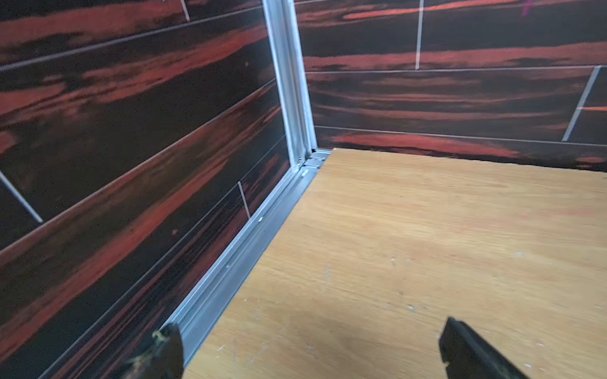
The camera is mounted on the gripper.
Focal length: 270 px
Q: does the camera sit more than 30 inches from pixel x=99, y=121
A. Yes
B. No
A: B. No
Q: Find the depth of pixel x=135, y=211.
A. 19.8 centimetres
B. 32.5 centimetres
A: B. 32.5 centimetres
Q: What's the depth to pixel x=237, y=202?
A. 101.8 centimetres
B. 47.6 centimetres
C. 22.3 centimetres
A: B. 47.6 centimetres
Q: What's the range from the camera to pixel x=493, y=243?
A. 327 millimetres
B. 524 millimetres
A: A. 327 millimetres
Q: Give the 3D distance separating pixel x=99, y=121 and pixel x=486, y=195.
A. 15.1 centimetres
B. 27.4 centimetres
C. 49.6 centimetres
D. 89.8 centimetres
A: C. 49.6 centimetres
